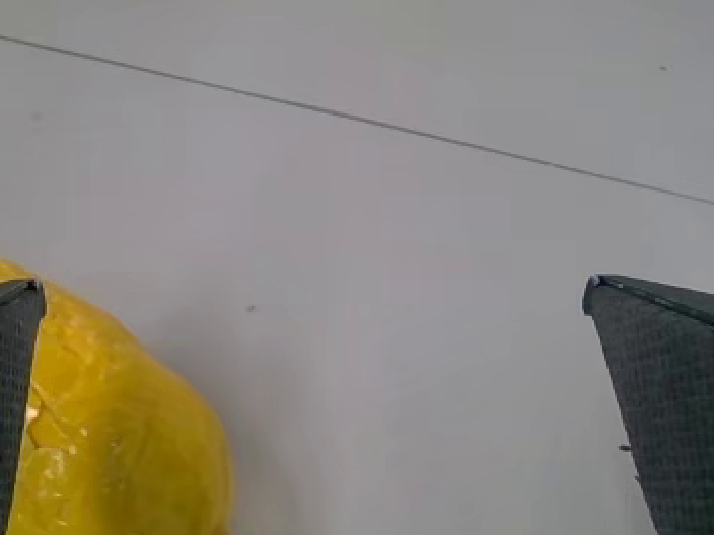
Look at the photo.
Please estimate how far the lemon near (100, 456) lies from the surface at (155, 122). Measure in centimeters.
Looks like 15.2 centimeters.
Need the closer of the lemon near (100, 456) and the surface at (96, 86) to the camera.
Should be the lemon near (100, 456).
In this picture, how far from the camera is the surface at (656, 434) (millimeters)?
Roughly 91 millimeters.
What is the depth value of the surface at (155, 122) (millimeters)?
253 millimeters or so.
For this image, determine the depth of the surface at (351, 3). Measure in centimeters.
I'd say 34.8 centimeters.
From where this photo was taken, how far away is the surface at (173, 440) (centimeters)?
Approximately 13.2 centimeters.
